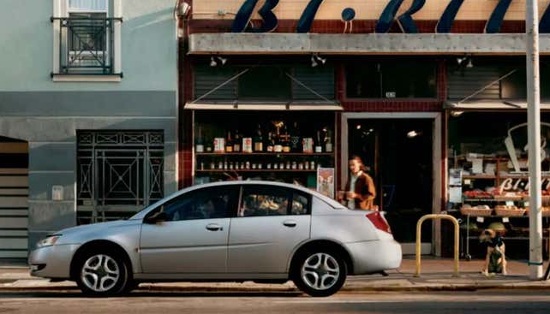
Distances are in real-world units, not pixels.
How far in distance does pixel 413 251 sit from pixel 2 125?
818 cm

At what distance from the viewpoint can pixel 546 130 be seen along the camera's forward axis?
1728cm

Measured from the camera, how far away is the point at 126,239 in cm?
1173

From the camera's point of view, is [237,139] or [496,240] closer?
[496,240]

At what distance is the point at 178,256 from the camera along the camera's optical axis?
1173 centimetres

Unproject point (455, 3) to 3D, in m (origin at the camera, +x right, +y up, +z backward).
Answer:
(3.33, 2.83, -16.56)

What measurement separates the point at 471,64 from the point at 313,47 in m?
3.06

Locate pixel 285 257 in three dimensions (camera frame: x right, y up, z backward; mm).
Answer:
(140, -1317, -11680)

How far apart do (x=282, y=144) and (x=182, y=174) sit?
1.98 m

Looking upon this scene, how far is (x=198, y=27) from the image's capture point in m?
16.9

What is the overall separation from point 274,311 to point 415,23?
834cm

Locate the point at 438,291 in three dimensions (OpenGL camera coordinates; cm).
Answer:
(241, -198, -1323)

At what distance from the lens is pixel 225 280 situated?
38.9 feet

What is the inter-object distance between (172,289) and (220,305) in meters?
2.64

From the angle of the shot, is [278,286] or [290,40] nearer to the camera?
[278,286]

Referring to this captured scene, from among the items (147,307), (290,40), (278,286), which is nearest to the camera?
(147,307)

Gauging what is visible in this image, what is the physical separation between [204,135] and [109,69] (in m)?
2.17

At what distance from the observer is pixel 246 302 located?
36.3 ft

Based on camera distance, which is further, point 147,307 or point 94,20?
point 94,20

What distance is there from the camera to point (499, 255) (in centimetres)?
1446

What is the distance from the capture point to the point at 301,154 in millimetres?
17063

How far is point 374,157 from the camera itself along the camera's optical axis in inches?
682

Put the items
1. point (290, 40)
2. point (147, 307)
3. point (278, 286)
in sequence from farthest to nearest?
point (290, 40), point (278, 286), point (147, 307)
